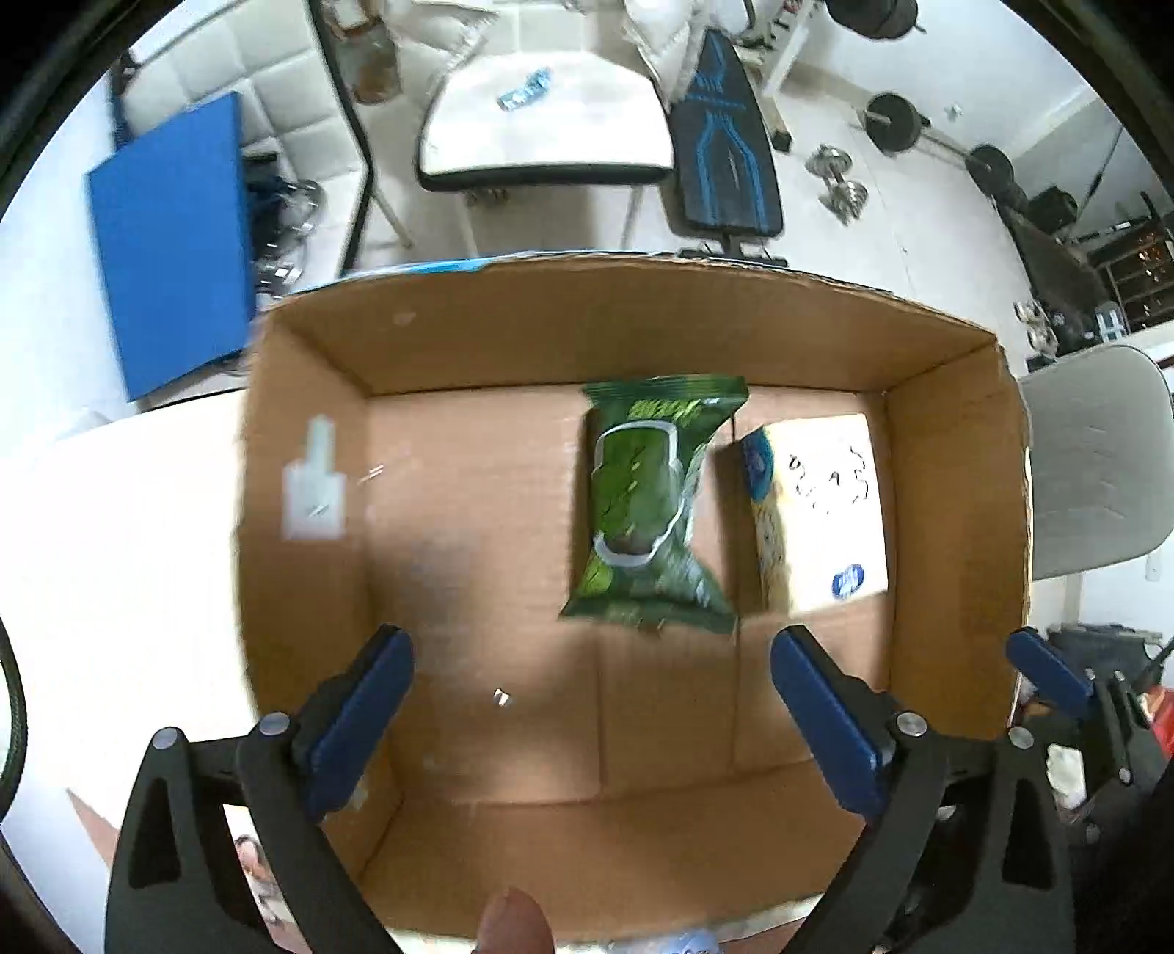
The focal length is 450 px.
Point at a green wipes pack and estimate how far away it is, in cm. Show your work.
Position in the image: (649, 506)
Edge pixels: (648, 628), (665, 377)
Span in pixels = √((665 - 648)² + (628 - 377)²) = 252 px
Actual span ≈ 11.9 cm
Distance = focal length × actual span / span in pixels = 450 × 11.9 / 252 = 21.2 cm
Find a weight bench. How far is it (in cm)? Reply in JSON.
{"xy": [726, 161], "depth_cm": 89.7}
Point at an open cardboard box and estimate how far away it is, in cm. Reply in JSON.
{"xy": [307, 410], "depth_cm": 16.2}
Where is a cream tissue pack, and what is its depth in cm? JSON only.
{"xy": [822, 514], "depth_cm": 20.4}
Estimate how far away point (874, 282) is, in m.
1.06
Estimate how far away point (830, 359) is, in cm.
20.5
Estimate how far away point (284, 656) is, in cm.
13.5
